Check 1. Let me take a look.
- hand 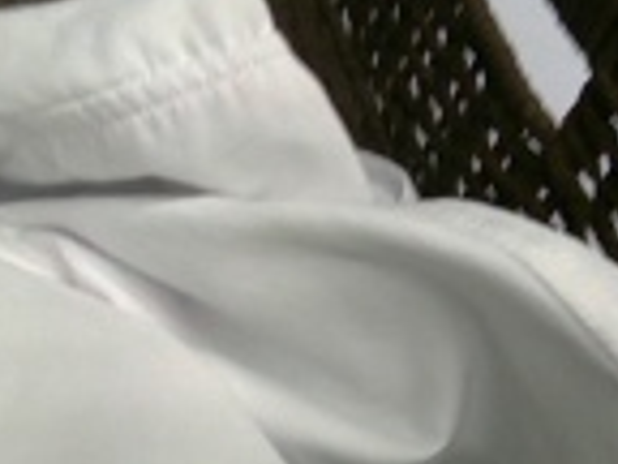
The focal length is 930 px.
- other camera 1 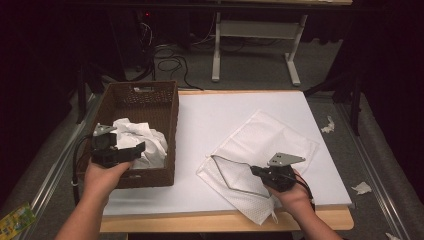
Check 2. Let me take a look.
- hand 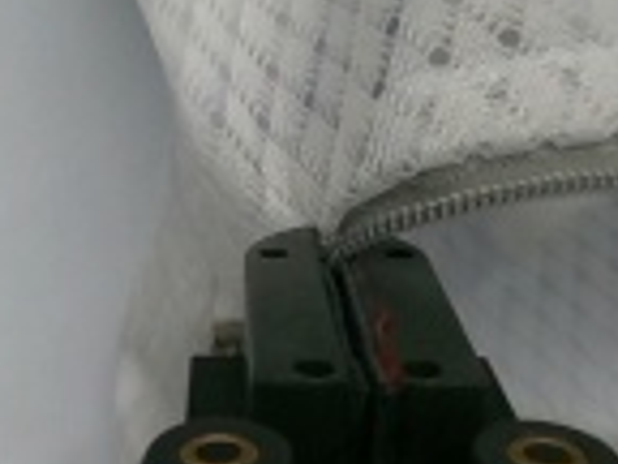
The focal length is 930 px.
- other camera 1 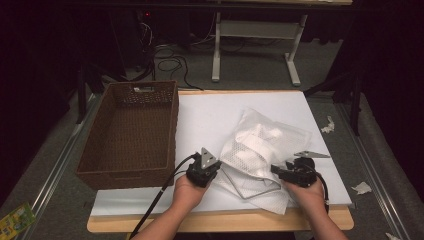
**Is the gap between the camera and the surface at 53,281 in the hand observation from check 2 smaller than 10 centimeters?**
Nope

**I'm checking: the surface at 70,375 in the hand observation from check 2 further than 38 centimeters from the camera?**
Nope

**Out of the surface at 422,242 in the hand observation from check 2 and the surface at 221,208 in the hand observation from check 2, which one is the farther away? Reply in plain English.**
The surface at 422,242 in the hand observation from check 2, by depth.

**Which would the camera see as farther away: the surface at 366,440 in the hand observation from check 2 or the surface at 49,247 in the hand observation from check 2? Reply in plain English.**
I'd go with the surface at 49,247 in the hand observation from check 2.

